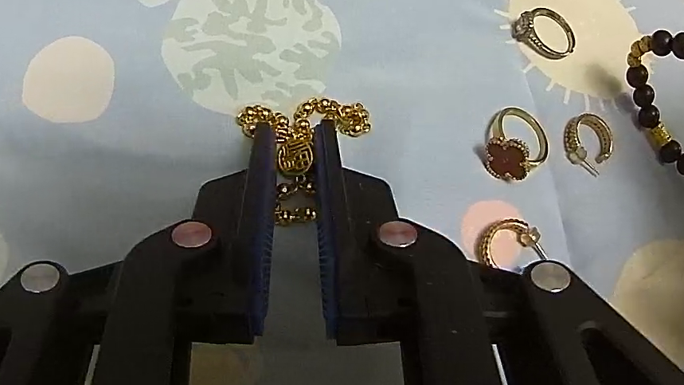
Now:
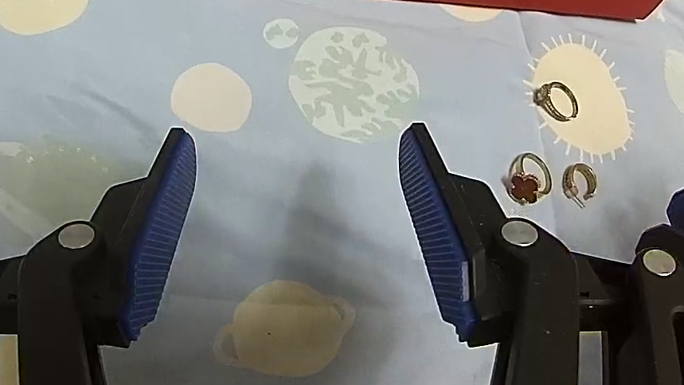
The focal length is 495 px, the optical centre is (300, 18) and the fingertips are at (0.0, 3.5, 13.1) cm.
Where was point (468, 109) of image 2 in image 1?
[415, 57]
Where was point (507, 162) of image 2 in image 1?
[481, 124]
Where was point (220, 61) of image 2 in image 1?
[79, 33]
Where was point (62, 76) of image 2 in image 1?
out of view
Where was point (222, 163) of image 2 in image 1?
[77, 162]
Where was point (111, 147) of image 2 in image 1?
out of view
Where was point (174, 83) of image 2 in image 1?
[27, 68]
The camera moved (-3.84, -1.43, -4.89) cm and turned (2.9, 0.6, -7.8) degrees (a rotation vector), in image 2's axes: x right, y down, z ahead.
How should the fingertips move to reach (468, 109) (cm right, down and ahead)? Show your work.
In image 1: (415, 57)
Lens distortion: too large to triangulate
Estimated depth ≈ 19.4 cm
Right of the camera ≈ 7.0 cm
Down from the camera ≈ 3.8 cm
From the fingertips = (right, down, depth) − fingertips = (7.0, 3.8, 19.4) − (0.0, 3.5, 13.1) = (7.0, 0.3, 6.3) cm
Between the fingers? no
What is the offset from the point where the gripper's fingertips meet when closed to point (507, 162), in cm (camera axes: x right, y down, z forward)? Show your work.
In image 1: (481, 124)
Lens distortion: too large to triangulate
Estimated depth ≈ 18.2 cm
Right of the camera ≈ 8.4 cm
Down from the camera ≈ 5.8 cm
From the fingertips = (right, down, depth) − fingertips = (8.4, 5.8, 18.2) − (0.0, 3.5, 13.1) = (8.4, 2.3, 5.1) cm
Between the fingers? no
